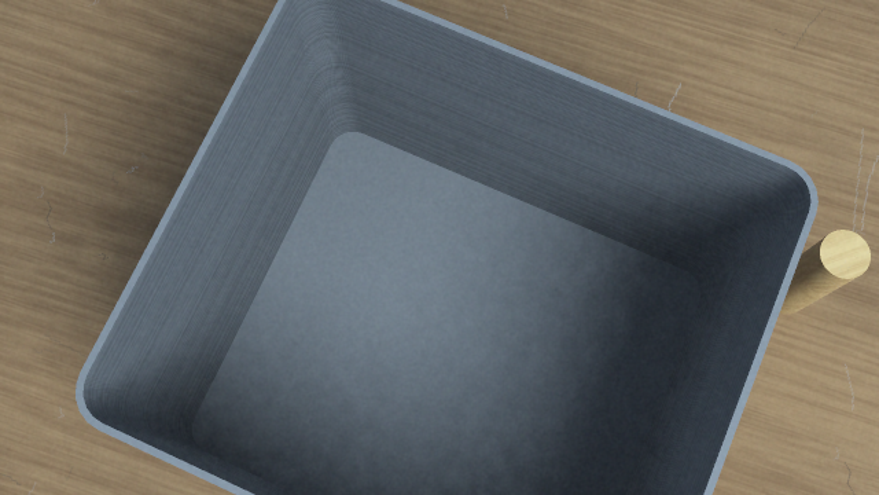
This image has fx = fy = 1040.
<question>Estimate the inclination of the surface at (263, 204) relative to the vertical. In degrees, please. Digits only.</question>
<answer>0</answer>
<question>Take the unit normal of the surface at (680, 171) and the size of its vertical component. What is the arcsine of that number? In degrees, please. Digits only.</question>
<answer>0</answer>
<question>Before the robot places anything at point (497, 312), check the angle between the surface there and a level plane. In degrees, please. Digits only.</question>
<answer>0</answer>
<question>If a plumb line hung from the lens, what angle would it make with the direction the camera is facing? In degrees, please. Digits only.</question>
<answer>14</answer>
